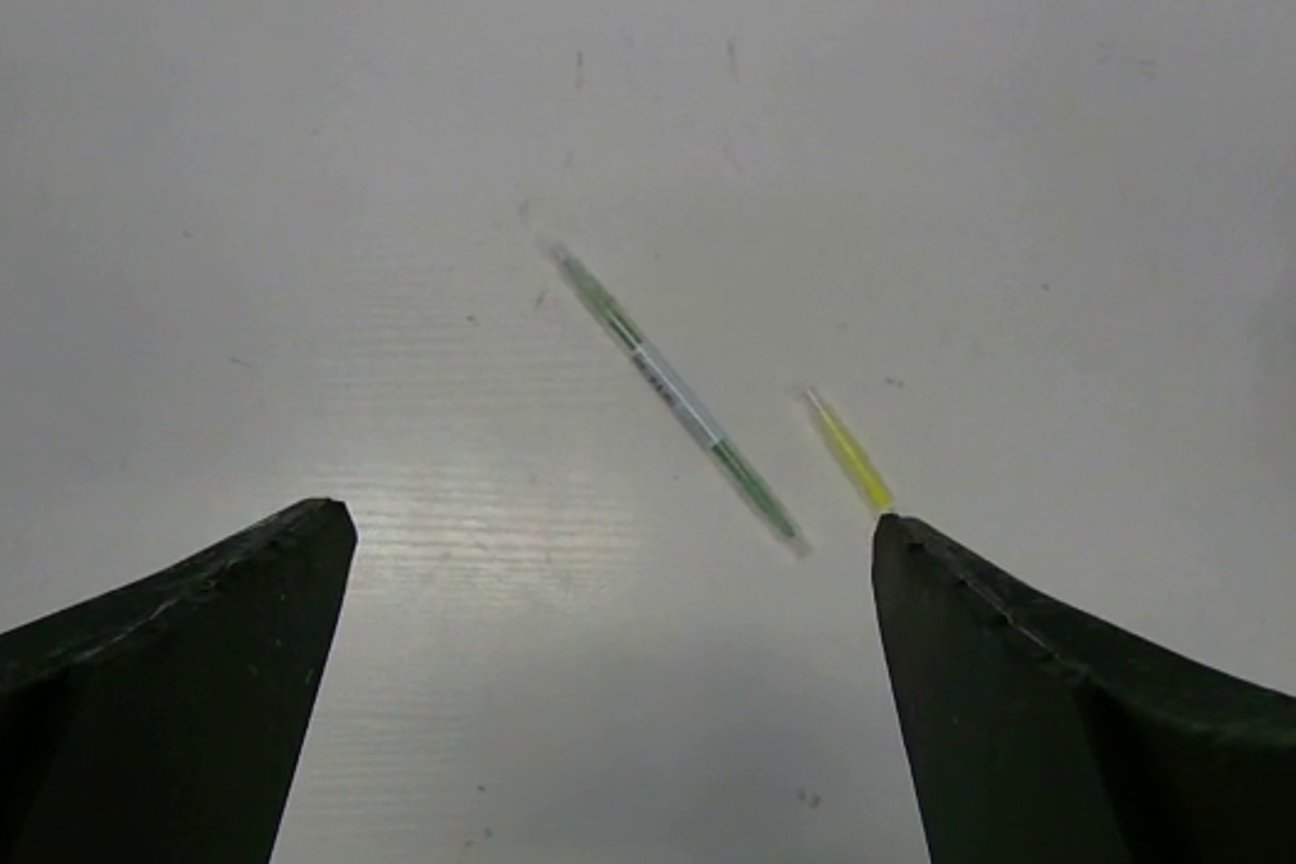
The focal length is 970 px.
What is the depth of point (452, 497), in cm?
36.2
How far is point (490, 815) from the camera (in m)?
0.341
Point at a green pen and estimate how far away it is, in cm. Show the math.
Location: (648, 356)
Endpoints: (553, 245), (804, 550)
Span in the image = √((804 − 553)² + (550 − 245)²) = 395 px
Actual span ≈ 15.3 cm
Distance from the camera = focal length × actual span ÷ span in the image = 970 × 15.3 ÷ 395 = 37.6 cm
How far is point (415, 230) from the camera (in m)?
0.380
